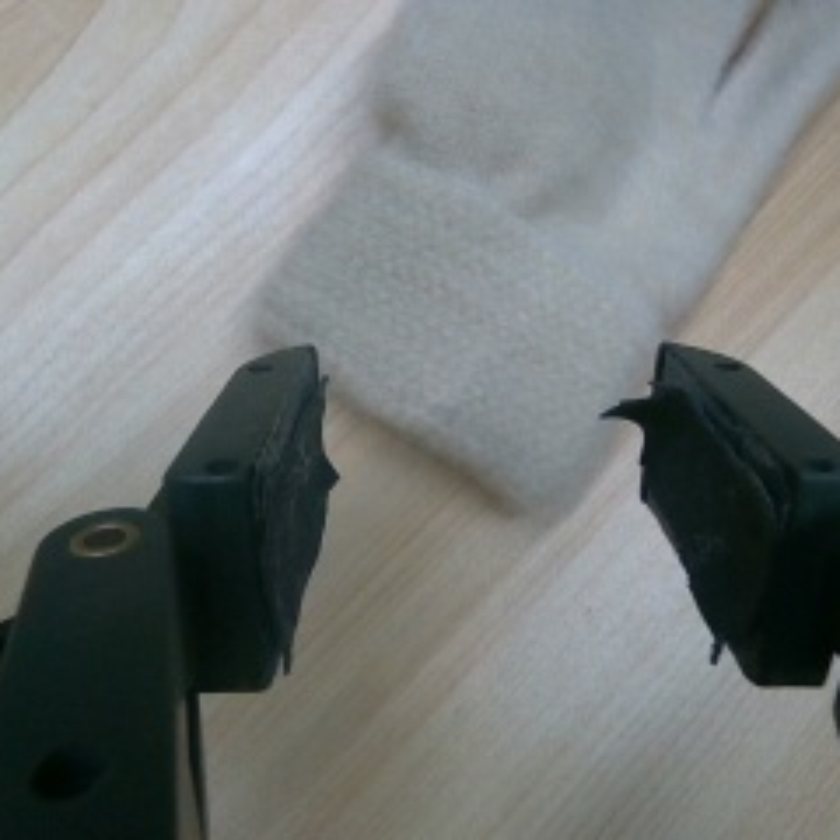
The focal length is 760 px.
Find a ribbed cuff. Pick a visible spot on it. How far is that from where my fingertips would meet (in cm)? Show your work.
Where the fingertips would meet: at (506, 463), depth: about 11.2 cm
Ribbed cuff: at (467, 351), depth: about 15.2 cm
Forward = object depth - fingertip depth = 15.2 - 11.2 = 4.0 cm
Right of the fingertips: about -0.4 cm
Down from the fingertips: about -2.0 cm
Straight-line distance = sqrt(forward^2 + right^2 + down^2) = sqrt(4.0^2 + (-0.4)^2 + (-2.0)^2) = 4.5 cm
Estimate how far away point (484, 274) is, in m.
0.154
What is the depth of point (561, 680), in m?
0.156
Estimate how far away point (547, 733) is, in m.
0.154
